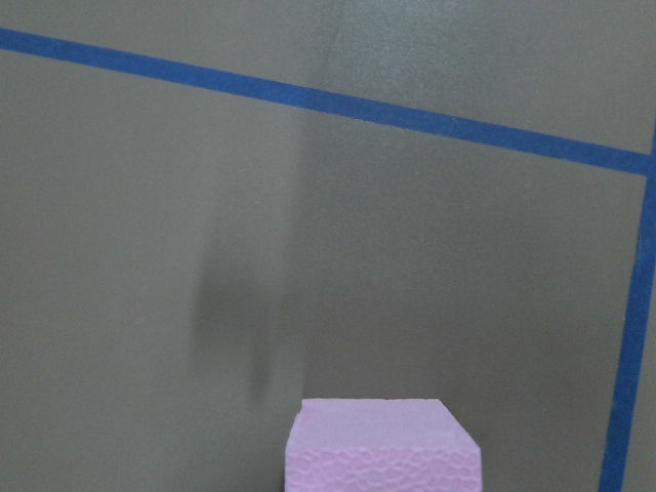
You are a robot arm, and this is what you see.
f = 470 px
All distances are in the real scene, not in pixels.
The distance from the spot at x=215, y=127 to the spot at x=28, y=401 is 15.0 cm.
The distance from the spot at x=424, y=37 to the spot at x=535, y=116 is 6.4 cm.
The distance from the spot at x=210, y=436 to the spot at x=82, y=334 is 7.4 cm.
